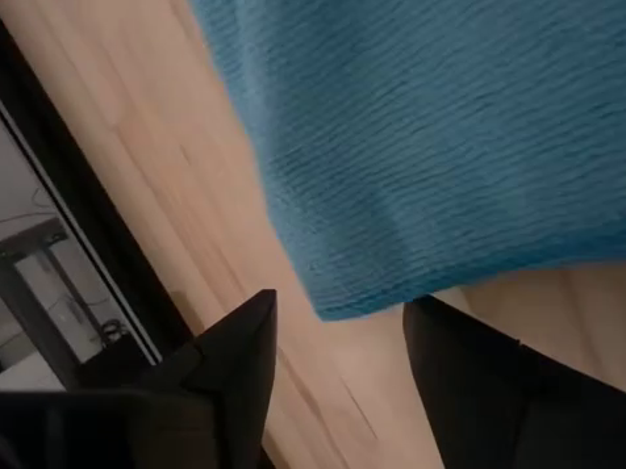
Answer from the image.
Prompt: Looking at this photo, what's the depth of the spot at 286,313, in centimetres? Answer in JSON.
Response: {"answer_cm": 14.9}

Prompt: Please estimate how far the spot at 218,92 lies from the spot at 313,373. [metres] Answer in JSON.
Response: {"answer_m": 0.102}

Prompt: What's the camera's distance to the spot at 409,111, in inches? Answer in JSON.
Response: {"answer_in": 3.3}

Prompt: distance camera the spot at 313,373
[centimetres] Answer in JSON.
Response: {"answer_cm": 15.7}

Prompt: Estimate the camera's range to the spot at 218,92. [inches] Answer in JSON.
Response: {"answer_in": 4.7}

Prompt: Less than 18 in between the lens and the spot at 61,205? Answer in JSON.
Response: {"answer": true}

